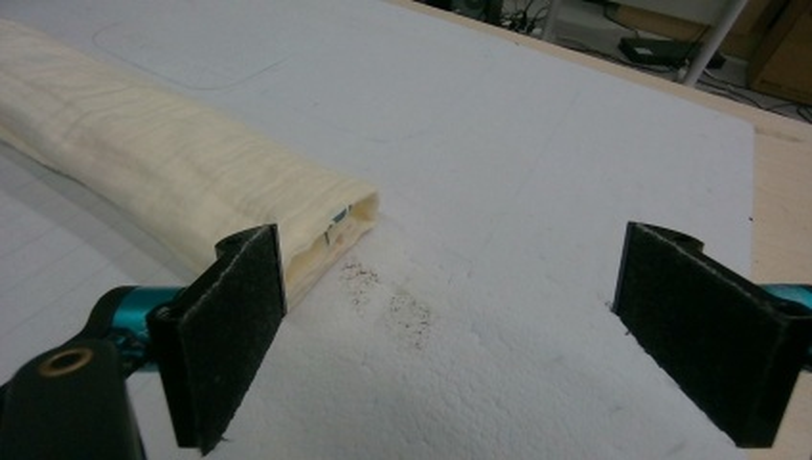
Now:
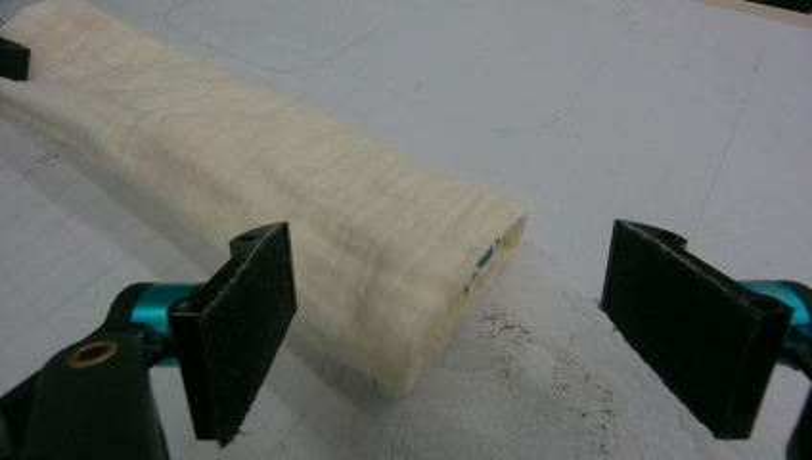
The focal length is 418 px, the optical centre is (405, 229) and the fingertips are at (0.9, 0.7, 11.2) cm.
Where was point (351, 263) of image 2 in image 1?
[246, 221]
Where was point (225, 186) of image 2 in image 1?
[153, 170]
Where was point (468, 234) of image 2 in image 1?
[330, 201]
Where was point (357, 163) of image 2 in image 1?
[258, 157]
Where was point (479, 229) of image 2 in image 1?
[338, 198]
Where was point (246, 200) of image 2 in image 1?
[170, 180]
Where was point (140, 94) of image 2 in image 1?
[81, 94]
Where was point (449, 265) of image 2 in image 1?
[313, 219]
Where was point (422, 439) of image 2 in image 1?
[289, 345]
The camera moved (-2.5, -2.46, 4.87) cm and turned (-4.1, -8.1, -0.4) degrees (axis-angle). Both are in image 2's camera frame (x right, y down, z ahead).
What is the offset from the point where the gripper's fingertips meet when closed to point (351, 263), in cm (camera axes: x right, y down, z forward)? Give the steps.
In image 1: (246, 221)
Lens distortion: small
Corrected for the turn = (246, 221) rotated by (4.1, 8.1, 0.4) degrees = (310, 191)
Parallax in y = 191 - 263 = -72 px
Pixels from centre = 191 - 229 = -38 px
Depth = (focal length · move down - pixels from centre · move ahead) / parallax = (418 · (-2.46) - (-38) · 4.87) / (-72) = (-1028.28 - (-185.06)) / (-72) = -843.22 / (-72) = 11.7 cm
Right of the camera = (x - centre x) · depth / focal length = (351 - 405) · 11.7 / 418 = -1.5 cm
Down from the camera = (y - centre y) · depth / focal length = (263 - 229) · 11.7 / 418 = 1.0 cm
Offset = (right, down, depth) - fingertips = (-1.5, 1.0, 11.7) - (0.9, 0.7, 11.2) = (-2.4, 0.3, 0.5) cm
Between the fingers? maybe
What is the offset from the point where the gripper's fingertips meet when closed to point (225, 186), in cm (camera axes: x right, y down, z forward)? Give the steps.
In image 1: (153, 170)
Lens distortion: small
Corrected for the turn = (153, 170) rotated by (4.1, 8.1, 0.4) degrees = (226, 143)
Parallax in y = 143 - 186 = -43 px
Pixels from centre = 143 - 229 = -86 px
Depth = (focal length · move down - pixels from centre · move ahead) / parallax = (418 · (-2.46) - (-86) · 4.87) / (-43) = (-1028.28 - (-418.82)) / (-43) = -609.46 / (-43) = 14.2 cm
Right of the camera = (x - centre x) · depth / focal length = (225 - 405) · 14.2 / 418 = -6.1 cm
Down from the camera = (y - centre y) · depth / focal length = (186 - 229) · 14.2 / 418 = -1.5 cm
Offset = (right, down, depth) - fingertips = (-6.1, -1.5, 14.2) - (0.9, 0.7, 11.2) = (-7.0, -2.2, 3.0) cm
Between the fingers? no
